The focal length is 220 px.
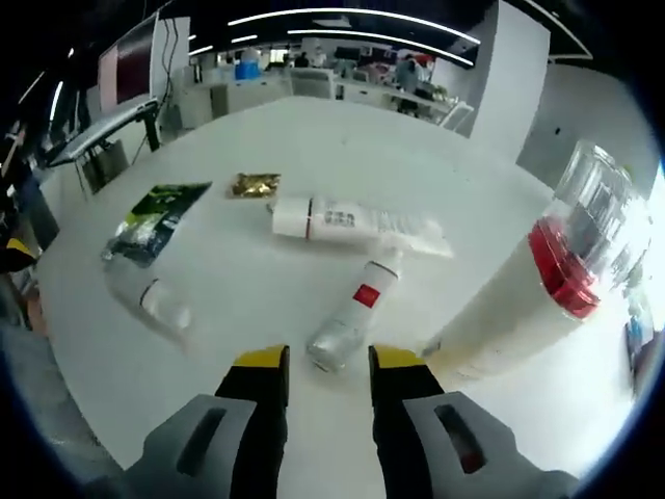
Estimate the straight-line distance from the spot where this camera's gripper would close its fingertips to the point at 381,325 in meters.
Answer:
0.04

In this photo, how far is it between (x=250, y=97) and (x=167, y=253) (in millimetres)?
2698

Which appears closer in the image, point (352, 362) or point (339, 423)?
point (339, 423)

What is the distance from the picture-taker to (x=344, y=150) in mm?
391

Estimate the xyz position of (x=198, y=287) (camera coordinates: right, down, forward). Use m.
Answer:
(-0.113, 0.032, 0.166)

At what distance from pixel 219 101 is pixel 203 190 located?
135.43 inches

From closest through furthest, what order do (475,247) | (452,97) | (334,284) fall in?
(334,284), (475,247), (452,97)

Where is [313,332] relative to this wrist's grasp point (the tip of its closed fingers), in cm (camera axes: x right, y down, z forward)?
(-2.3, 0.5, 2.6)

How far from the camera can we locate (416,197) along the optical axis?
0.30 m

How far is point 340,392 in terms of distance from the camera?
125 millimetres

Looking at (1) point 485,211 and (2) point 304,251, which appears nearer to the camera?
(2) point 304,251

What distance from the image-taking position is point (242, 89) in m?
1.98

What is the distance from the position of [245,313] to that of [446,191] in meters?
0.35

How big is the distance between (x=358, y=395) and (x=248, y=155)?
382 mm

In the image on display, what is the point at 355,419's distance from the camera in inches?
4.40

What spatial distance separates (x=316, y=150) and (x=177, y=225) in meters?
0.28

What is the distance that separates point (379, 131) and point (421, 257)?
0.45 m

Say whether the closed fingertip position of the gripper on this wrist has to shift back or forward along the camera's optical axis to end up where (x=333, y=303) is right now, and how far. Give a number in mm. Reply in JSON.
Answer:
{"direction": "forward", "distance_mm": 44}

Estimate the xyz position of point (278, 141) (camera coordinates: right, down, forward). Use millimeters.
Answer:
(-101, -218, 398)

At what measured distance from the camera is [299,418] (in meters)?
0.11

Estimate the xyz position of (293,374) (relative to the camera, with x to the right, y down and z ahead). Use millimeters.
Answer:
(-24, 84, 130)

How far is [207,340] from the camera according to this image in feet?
0.45

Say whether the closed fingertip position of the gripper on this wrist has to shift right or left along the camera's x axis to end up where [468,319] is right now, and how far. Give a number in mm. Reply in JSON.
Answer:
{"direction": "right", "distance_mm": 57}

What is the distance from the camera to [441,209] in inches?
11.21

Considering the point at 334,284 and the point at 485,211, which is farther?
the point at 485,211

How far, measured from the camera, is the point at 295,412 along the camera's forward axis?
0.11 m

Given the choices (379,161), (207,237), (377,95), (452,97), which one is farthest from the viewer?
(452,97)
